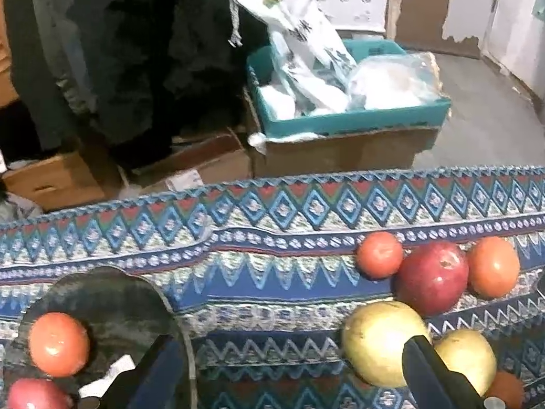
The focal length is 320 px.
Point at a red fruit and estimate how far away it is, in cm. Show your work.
Location: (378, 253)
Edge pixels: (356, 255), (403, 255)
Size in pixels = 403 − 356 = 47 px
Real size ≈ 4.5 cm
Depth = focal length × real size / size in pixels = 320 × 4.5 / 47 = 30.6 cm
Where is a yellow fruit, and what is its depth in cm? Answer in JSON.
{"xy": [375, 333], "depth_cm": 23.0}
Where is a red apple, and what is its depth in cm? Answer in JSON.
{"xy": [430, 284], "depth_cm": 26.4}
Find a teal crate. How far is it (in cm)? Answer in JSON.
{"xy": [428, 115], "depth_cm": 51.7}
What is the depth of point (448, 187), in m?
0.359
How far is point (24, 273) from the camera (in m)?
0.325
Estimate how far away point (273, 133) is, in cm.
49.3
